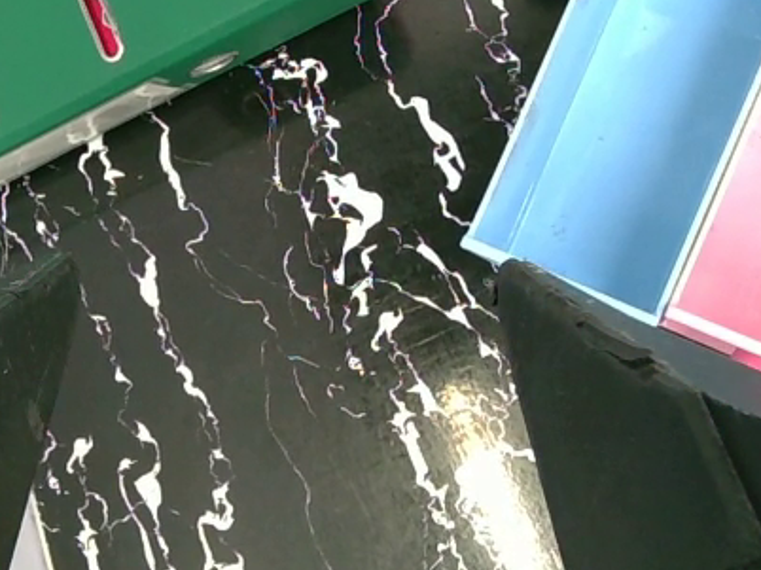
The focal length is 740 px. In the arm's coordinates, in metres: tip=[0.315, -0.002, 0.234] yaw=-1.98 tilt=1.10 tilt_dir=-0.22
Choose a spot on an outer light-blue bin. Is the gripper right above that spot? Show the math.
Outer light-blue bin: at (674, 19)
Spot straight below the gripper: (454, 309)
Error right in the picture ≈ 0.107 m
Error up in the picture ≈ 0.131 m
Picture right, in the arm's axes = (cos(yaw), sin(yaw)) = (cos(-1.98), sin(-1.98)) = (-0.398, -0.917)
Picture up, in the arm's axes = (-sin(yaw), cos(yaw)) = (0.917, -0.398)
Move = error right × picture right + error up × picture up = 0.107 × (-0.398, -0.917) + 0.131 × (0.917, -0.398) = (0.078, -0.150) m
Target = tip + move = (0.315, -0.002) + (0.078, -0.150) = (0.393, -0.152) m
Distance to move = √(0.078² + (-0.150)²) = 0.169 m
Lined up (within 0.02 m)? 0.169 ≥ 0.02, so no
